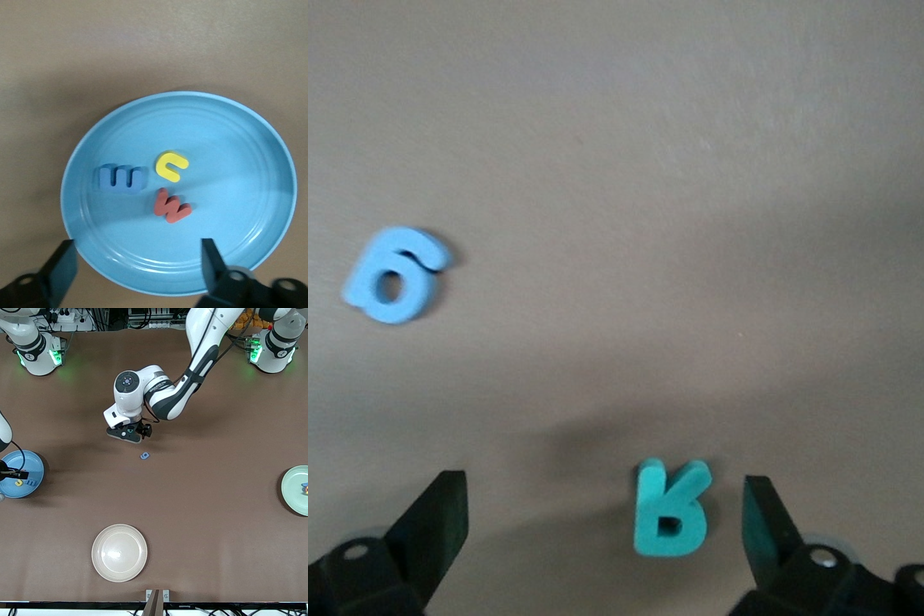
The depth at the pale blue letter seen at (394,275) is 17.0 centimetres.
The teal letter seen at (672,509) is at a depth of 17.2 centimetres.
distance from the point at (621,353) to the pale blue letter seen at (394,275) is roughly 8.1 centimetres
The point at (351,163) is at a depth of 16.7 centimetres.
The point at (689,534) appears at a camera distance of 17.3 centimetres.
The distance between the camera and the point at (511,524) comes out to 18.1 centimetres.
